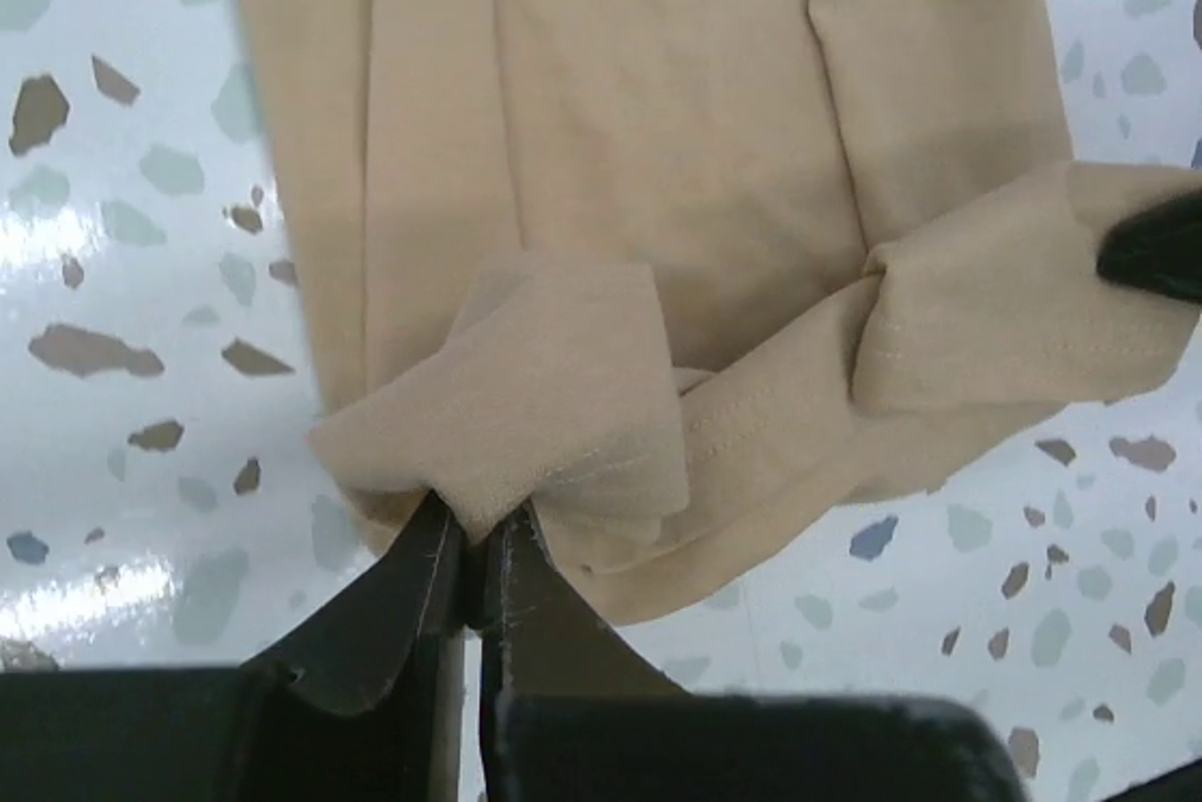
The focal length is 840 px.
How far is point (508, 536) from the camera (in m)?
0.12
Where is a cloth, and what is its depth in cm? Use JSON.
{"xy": [697, 224], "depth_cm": 24.9}
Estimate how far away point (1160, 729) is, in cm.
31.0
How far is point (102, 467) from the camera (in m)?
0.21
